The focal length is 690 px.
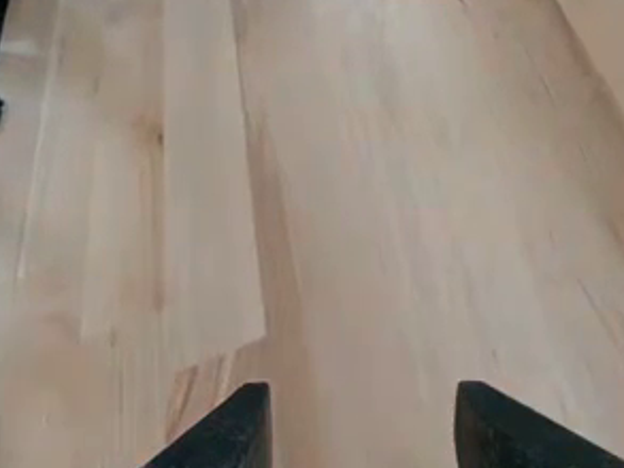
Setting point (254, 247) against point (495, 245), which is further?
point (254, 247)

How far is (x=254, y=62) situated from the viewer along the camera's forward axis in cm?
34.4

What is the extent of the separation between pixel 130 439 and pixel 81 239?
0.388 feet

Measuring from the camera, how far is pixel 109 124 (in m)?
0.38

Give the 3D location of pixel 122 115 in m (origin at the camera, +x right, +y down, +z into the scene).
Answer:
(-0.102, -0.063, 0.376)

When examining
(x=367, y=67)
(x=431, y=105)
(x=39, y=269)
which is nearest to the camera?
(x=431, y=105)

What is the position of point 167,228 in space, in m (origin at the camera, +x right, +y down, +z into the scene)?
(-0.064, -0.002, 0.307)

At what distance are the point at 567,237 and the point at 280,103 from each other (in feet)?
0.50

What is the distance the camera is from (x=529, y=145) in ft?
0.79

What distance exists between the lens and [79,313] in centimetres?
30.5

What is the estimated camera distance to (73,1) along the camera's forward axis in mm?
486

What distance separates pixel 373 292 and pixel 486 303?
1.57 inches

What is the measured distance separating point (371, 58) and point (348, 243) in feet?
0.31

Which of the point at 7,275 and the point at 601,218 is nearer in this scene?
the point at 601,218

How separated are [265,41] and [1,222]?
0.17 m

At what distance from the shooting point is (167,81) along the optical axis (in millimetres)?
373

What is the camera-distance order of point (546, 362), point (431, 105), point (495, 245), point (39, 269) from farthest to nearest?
point (39, 269) → point (431, 105) → point (495, 245) → point (546, 362)

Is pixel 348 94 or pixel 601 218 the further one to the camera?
pixel 348 94

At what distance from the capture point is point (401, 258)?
0.24 metres

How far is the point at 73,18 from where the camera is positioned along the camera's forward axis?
1.548 feet

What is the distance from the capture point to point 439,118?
0.27m

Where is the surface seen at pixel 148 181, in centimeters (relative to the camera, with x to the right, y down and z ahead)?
(-7.8, -2.4, 33.2)

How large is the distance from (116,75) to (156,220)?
0.13 metres
